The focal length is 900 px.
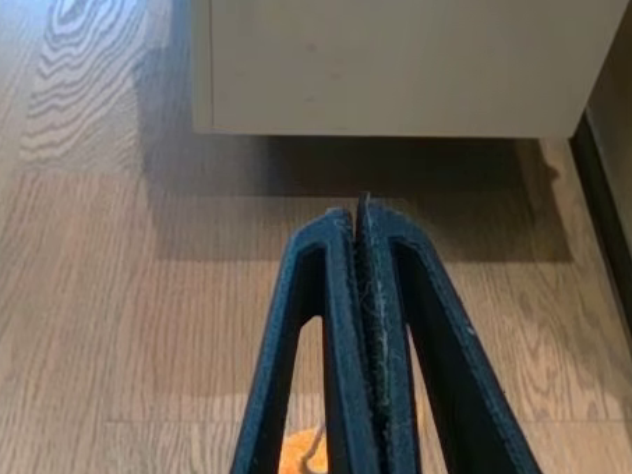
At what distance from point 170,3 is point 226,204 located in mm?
366

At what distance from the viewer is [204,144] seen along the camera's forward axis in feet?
3.378

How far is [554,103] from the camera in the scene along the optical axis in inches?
34.57

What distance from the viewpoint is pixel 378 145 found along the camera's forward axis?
1.055 m

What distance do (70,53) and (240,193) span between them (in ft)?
1.022

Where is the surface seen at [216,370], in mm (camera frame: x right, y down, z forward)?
(-97, 126, 843)

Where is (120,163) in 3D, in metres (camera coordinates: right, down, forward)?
(-0.222, -0.083, 0.999)

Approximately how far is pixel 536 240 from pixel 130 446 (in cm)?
48.4

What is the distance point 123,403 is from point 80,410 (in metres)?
0.039

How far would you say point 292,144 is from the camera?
105.0 centimetres

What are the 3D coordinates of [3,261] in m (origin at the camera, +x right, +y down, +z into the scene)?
(-0.323, 0.025, 0.902)

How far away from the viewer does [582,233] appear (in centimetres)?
99.3

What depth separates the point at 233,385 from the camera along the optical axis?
2.774 feet

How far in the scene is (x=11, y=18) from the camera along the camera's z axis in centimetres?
114.2

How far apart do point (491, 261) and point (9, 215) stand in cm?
51.6

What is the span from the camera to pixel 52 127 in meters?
1.026

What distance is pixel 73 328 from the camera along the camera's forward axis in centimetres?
85.9

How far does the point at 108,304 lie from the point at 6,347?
0.346ft
